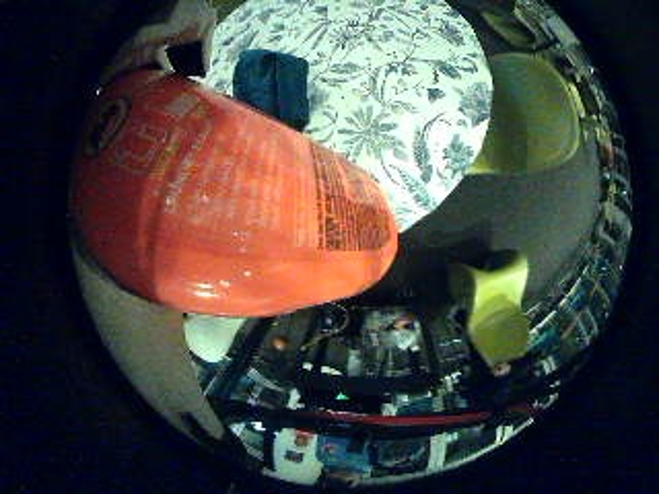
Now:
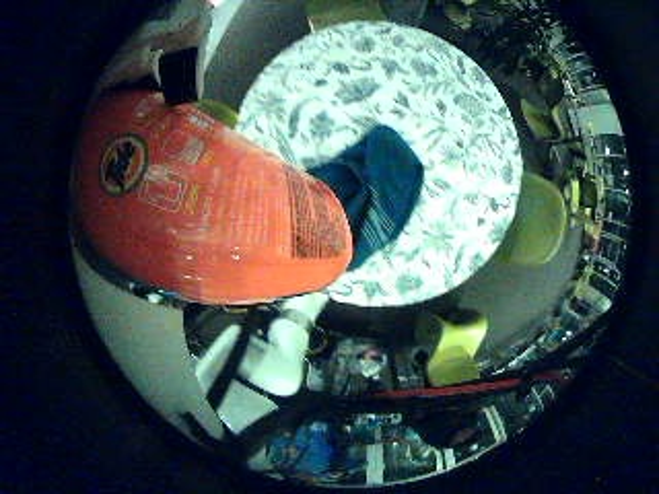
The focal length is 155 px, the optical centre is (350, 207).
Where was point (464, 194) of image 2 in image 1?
[385, 67]
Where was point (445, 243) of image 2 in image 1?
[386, 138]
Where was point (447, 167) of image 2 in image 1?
[346, 50]
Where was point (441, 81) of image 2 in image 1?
out of view
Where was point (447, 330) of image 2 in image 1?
[483, 279]
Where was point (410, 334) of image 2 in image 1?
[444, 292]
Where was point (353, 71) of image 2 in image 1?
[236, 38]
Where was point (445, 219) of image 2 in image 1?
[369, 104]
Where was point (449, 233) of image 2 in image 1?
[386, 121]
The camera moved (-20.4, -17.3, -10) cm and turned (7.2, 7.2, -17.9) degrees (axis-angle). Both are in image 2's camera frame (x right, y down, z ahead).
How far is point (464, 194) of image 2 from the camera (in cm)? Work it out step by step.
Match in image 1: (385, 67)
Lens distortion: too large to triangulate
Depth by eye ≈ 36.9 cm
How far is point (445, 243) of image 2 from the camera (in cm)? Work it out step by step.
Match in image 1: (386, 138)
Lens distortion: too large to triangulate
Depth by eye ≈ 38.3 cm
